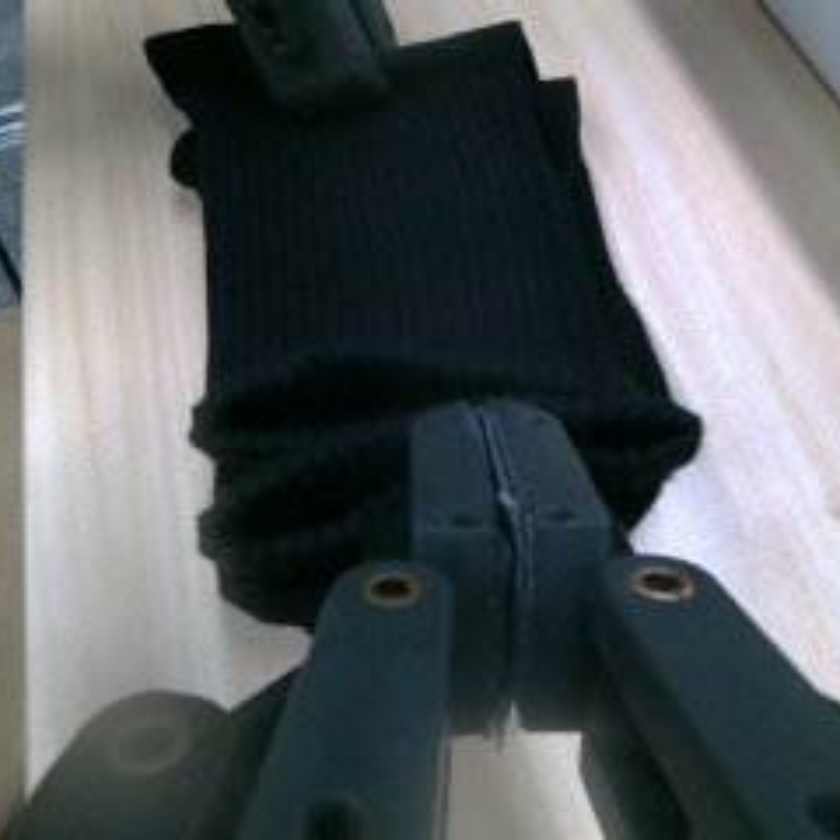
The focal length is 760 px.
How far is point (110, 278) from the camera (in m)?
0.179
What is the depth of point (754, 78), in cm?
18.8
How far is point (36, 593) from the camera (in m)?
0.146
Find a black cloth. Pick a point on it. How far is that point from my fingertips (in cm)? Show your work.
Where the fingertips would meet: pixel (471, 478), depth ≈ 11.2 cm
Black cloth: pixel (414, 288), depth ≈ 15.8 cm
Ahead = object depth - fingertip depth = 15.8 - 11.2 = 4.6 cm
Right of the fingertips ≈ -0.8 cm
Down from the fingertips ≈ -3.6 cm
Total distance = sqrt(ahead^2 + right^2 + down^2) = sqrt(4.6^2 + (-0.8)^2 + (-3.6)^2) = 5.9 cm
